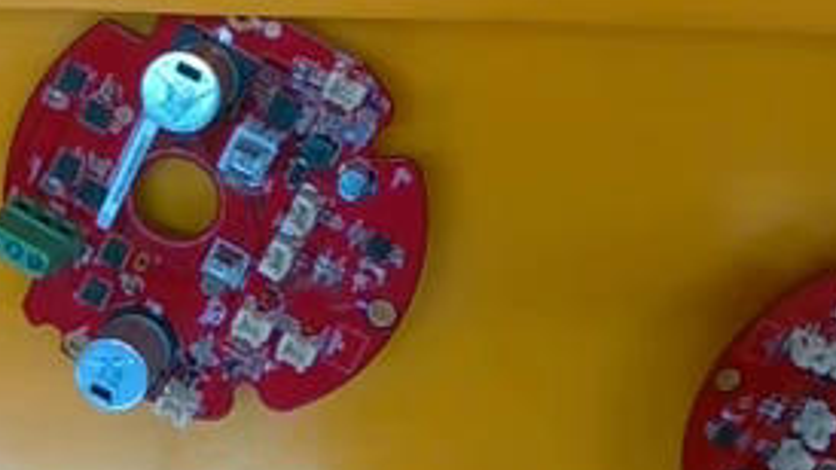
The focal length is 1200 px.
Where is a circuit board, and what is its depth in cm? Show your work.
Location: (306, 254)
Opposite edges: (35, 94), (395, 325)
Size in pixels = sqrt((395 - 35)^2 + (325 - 94)^2) = 428 px
True size ≈ 9.0 cm
Depth = focal length * true size / size in pixels = 1200 * 9.0 / 428 = 25.2 cm
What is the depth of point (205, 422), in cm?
28.1
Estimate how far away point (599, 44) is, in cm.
25.6
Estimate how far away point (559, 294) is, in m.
0.274
